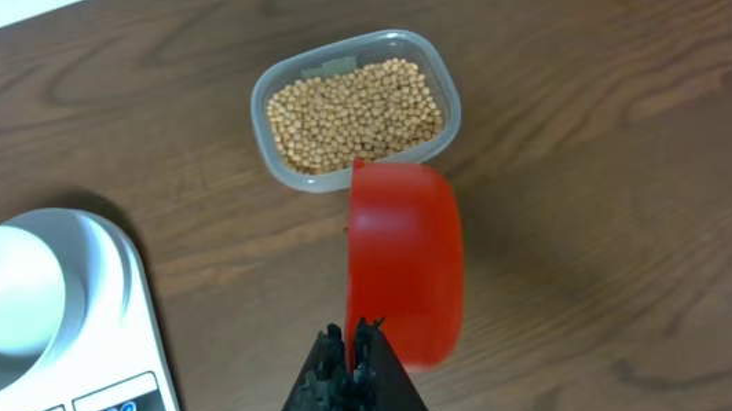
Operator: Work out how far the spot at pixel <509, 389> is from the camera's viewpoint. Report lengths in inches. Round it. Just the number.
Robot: 14
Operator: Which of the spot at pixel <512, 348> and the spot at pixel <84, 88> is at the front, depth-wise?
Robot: spot at pixel <512, 348>
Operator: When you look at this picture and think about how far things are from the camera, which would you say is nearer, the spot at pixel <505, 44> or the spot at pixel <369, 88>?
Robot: spot at pixel <369, 88>
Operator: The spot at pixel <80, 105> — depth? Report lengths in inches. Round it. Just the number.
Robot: 17
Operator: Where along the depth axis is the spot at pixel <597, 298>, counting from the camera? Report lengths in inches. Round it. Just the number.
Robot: 15
